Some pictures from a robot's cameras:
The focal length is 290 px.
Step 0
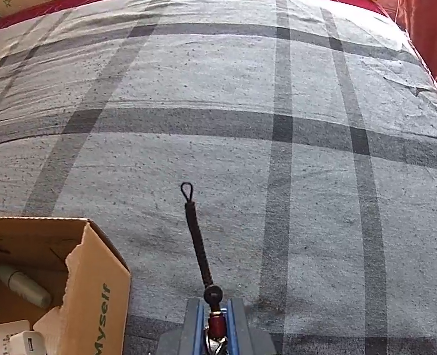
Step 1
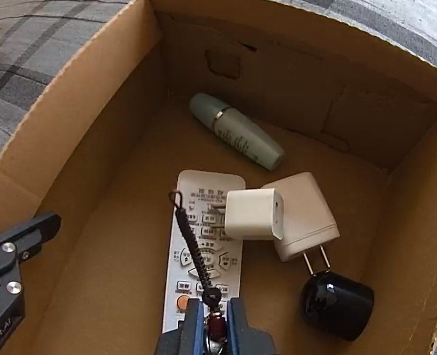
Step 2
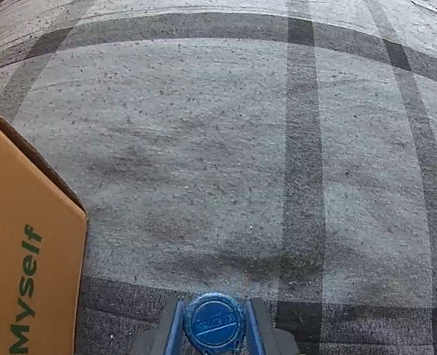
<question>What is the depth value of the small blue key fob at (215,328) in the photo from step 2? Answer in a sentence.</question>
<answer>It's about 10.8 centimetres away.</answer>
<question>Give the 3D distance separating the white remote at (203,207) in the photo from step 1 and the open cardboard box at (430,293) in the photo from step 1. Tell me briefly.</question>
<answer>Straight line: 14.3 centimetres.</answer>
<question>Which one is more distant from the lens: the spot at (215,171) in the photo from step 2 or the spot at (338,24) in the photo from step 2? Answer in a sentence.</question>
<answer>The spot at (338,24) in the photo from step 2 is more distant.</answer>
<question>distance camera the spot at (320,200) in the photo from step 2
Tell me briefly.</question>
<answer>Looks like 19.4 centimetres.</answer>
